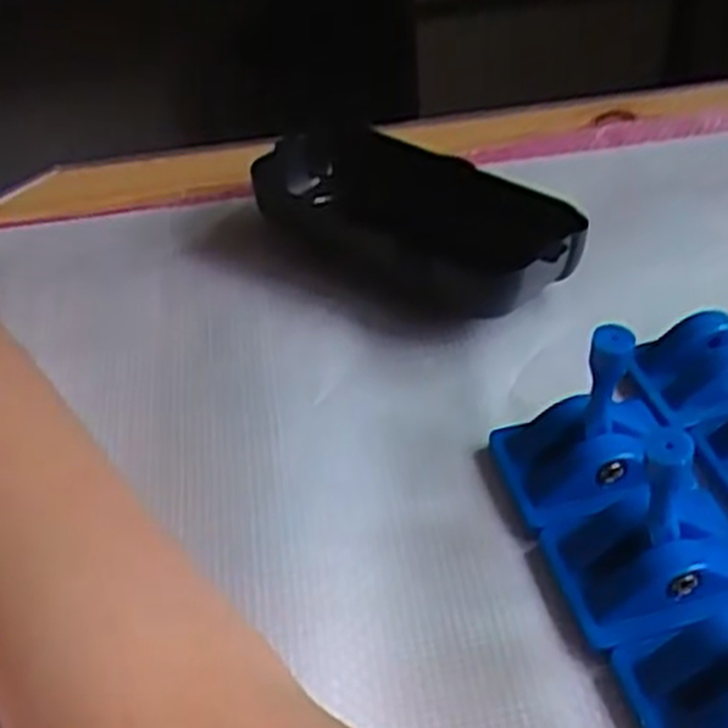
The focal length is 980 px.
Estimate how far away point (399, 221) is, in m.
0.314
